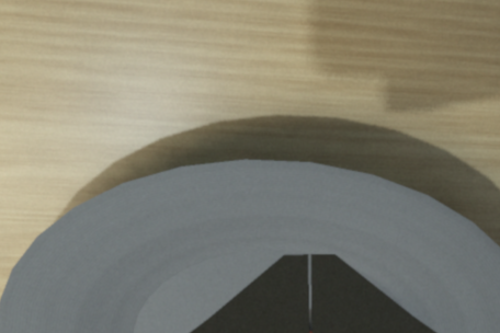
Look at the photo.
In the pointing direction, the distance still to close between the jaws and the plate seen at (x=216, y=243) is six centimetres.
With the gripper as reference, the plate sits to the left.
